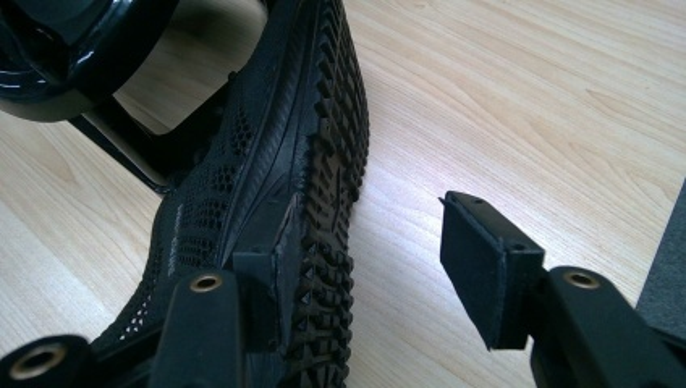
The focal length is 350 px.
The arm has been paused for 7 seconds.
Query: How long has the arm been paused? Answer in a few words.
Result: 7 seconds
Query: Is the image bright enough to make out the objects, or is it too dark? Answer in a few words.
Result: Bright enough
Query: what depth is the treaded sole at (327,162) at
Give it in cm.
Result: About 16.0cm
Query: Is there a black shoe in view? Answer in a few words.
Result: Yes, there is
Query: Depth reading at the point at (25,109)? Give it in cm.
Result: About 15.2cm
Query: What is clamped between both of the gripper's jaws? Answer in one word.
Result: Nothing
